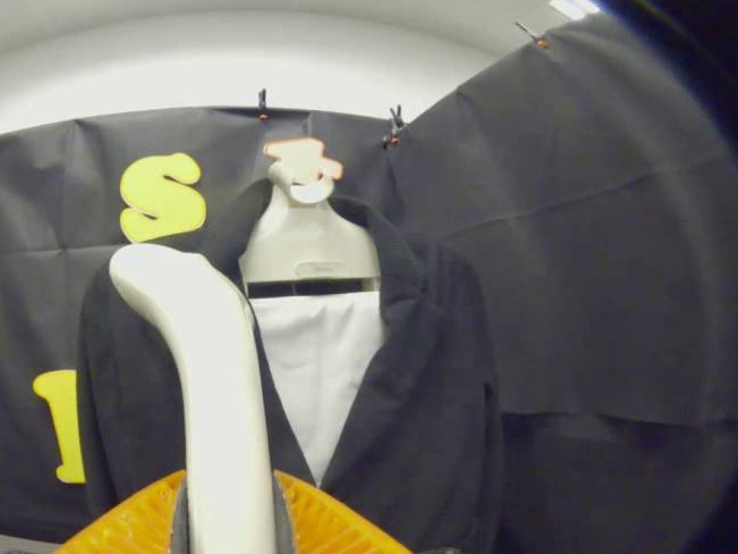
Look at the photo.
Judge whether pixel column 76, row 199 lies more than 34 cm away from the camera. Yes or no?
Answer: yes
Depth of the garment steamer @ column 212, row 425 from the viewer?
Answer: 10 cm
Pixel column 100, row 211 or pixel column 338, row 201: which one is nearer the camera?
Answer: pixel column 338, row 201
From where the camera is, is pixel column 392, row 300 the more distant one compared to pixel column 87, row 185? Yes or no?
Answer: no
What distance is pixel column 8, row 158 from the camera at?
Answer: 51 cm
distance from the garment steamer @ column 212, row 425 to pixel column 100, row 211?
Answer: 76 cm
